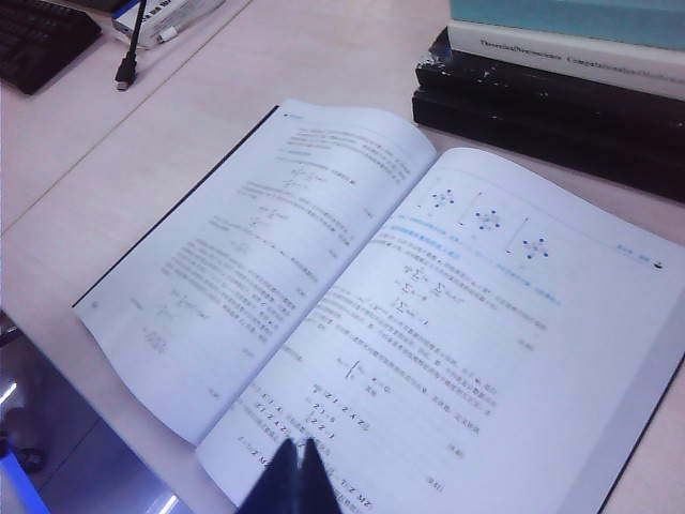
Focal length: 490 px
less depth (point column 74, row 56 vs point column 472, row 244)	Point column 472, row 244.
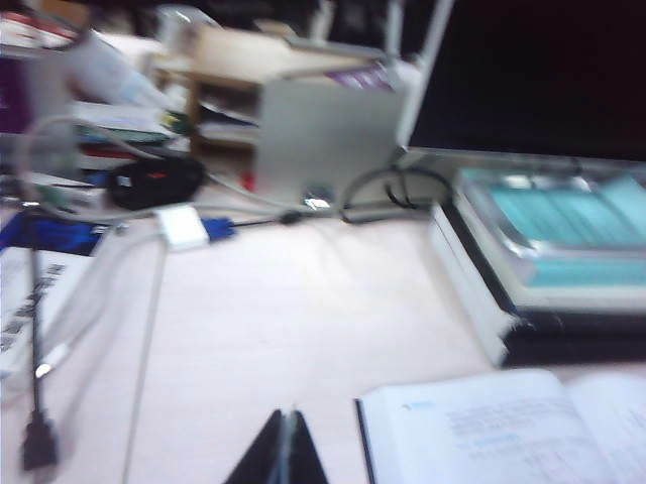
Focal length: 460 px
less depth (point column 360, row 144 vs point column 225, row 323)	Point column 225, row 323.
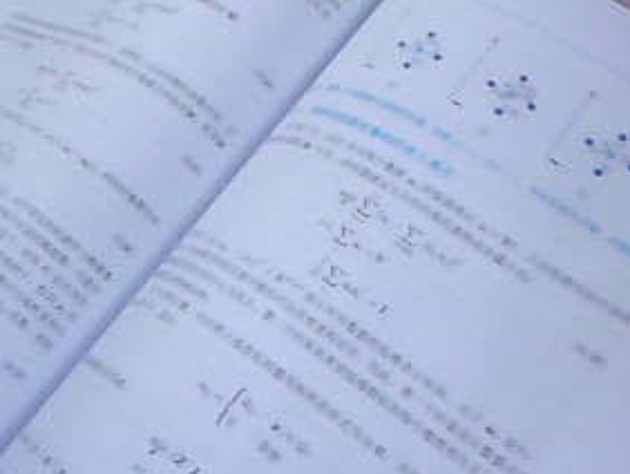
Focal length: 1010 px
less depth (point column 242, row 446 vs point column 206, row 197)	Point column 242, row 446.
